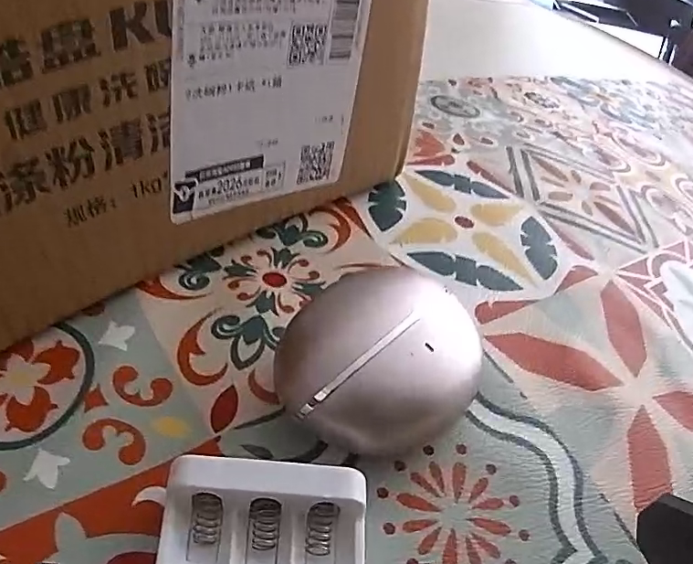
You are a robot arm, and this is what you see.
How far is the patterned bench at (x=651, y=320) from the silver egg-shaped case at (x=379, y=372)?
5.7 in
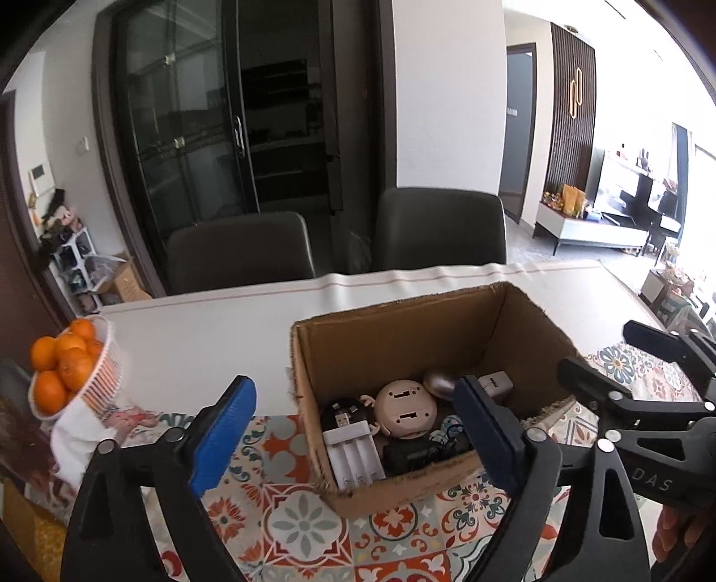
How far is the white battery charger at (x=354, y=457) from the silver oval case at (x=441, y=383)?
4.9 in
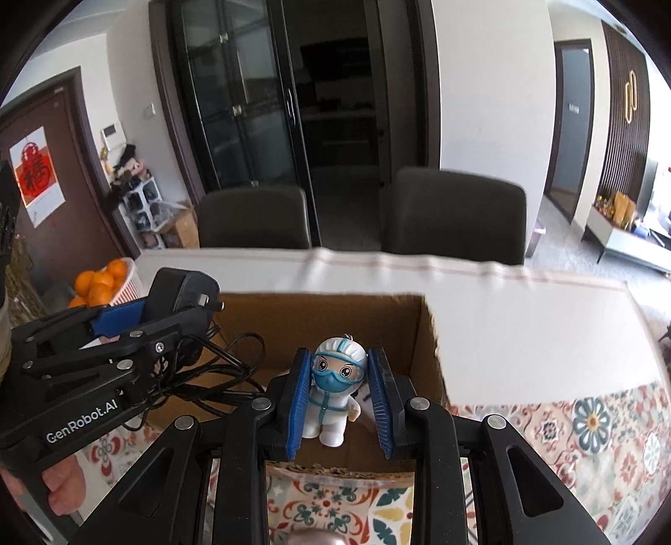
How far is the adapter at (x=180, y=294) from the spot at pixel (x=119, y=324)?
2.2 in
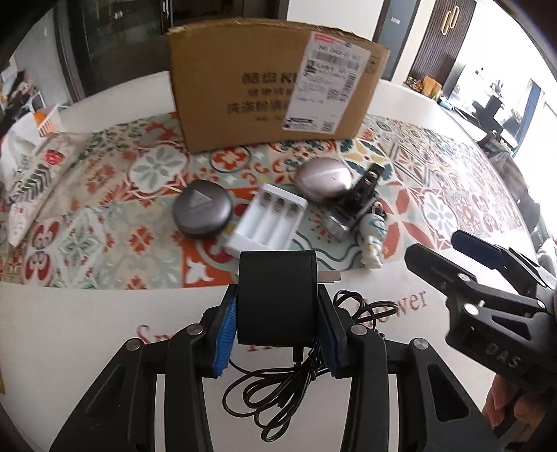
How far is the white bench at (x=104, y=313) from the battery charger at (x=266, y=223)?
7.0 in
